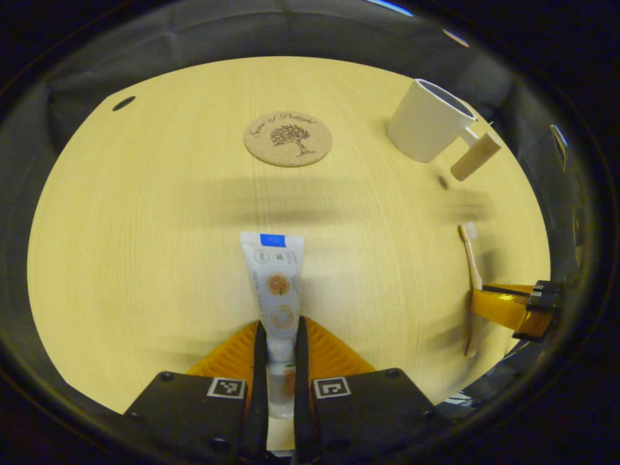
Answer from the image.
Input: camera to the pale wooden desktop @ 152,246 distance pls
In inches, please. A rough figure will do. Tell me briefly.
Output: Looking through the camera, the pale wooden desktop @ 152,246 is about 6 in away.
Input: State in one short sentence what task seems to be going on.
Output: A gripper is handling a white tube, while another gripper is at a toothbrush.
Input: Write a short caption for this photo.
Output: Two grippers handling toiletries
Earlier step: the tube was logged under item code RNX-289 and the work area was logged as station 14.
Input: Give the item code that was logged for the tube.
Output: RNX-289
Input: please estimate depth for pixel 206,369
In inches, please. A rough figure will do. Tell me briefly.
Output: Measured from the camera, pixel 206,369 is 3 in away.
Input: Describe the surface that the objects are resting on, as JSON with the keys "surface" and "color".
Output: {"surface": "wood-grain tabletop", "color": "pale yellow"}
